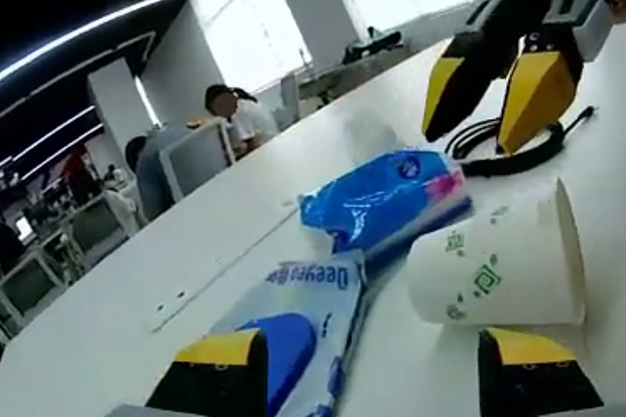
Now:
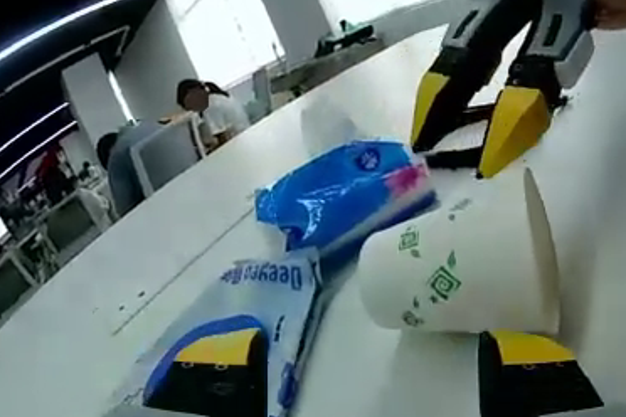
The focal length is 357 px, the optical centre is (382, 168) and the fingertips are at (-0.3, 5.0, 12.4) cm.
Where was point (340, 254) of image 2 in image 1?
[384, 256]
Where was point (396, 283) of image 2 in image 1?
[442, 280]
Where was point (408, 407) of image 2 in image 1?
[449, 395]
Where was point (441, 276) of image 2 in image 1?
[484, 273]
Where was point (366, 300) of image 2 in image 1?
[413, 297]
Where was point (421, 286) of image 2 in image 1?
[465, 283]
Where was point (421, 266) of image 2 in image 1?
[465, 264]
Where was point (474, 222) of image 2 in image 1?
[512, 226]
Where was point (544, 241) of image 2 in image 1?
[572, 242]
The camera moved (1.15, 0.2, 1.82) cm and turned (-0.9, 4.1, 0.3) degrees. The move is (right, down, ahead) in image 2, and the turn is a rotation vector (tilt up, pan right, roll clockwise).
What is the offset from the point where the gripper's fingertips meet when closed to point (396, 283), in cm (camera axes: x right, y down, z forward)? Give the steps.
Match in image 1: (442, 280)
Lens distortion: too large to triangulate
Depth ≈ 14.8 cm
Right of the camera ≈ 0.6 cm
Down from the camera ≈ 5.0 cm
Offset = (right, down, depth) - fingertips = (0.6, 5.0, 14.8) - (-0.3, 5.0, 12.4) = (0.9, 0.0, 2.4) cm
Would the fingertips close on that exact spot? no
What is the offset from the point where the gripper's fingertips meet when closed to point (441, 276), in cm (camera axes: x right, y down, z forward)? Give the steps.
Match in image 1: (484, 273)
Lens distortion: too large to triangulate
Depth ≈ 13.5 cm
Right of the camera ≈ 2.3 cm
Down from the camera ≈ 4.3 cm
Offset = (right, down, depth) - fingertips = (2.3, 4.3, 13.5) - (-0.3, 5.0, 12.4) = (2.6, -0.7, 1.1) cm
Would the fingertips close on that exact spot? maybe
